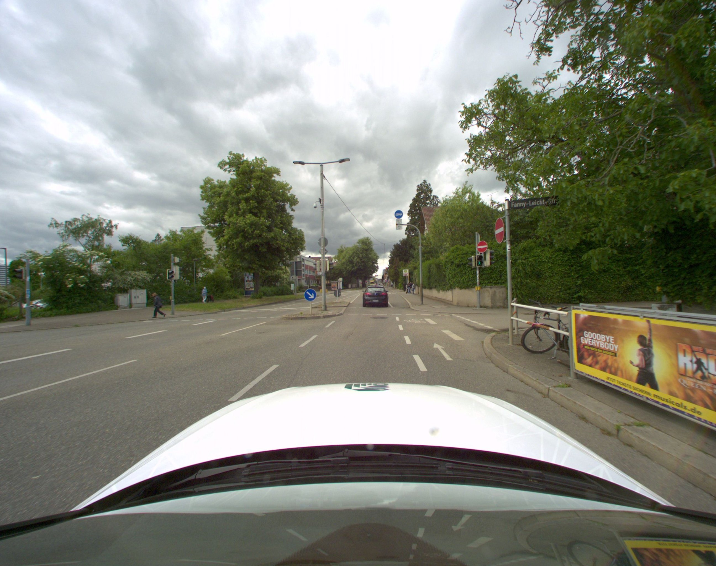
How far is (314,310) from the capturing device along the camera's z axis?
16109 millimetres

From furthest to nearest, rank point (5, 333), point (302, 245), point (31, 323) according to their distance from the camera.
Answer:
point (302, 245) > point (31, 323) > point (5, 333)

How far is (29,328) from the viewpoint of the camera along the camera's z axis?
507 inches

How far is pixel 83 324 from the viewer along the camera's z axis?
547 inches

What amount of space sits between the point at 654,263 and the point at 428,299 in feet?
62.1

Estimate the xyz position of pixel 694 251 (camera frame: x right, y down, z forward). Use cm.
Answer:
(512, -46, 414)

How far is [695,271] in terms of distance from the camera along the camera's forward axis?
414 centimetres

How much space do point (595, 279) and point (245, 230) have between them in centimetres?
2482

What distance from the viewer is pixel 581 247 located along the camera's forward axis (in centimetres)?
1368

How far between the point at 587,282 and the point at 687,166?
13063 mm

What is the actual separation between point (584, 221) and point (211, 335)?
36.4 ft

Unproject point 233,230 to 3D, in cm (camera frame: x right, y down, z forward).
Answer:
(-1171, -454, 2424)

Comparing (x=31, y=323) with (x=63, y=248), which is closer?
(x=31, y=323)

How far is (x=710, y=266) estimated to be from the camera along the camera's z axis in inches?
157

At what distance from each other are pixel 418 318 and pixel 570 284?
28.9ft

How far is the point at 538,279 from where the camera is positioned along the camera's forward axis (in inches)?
555

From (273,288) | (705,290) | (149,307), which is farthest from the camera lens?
(273,288)

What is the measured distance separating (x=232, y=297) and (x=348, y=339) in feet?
94.0

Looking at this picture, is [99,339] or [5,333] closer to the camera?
[99,339]

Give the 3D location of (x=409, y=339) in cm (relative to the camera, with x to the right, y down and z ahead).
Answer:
(127, 157, 728)

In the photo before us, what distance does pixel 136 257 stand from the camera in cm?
2220

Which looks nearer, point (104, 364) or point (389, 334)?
point (104, 364)

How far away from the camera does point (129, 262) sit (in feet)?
69.2
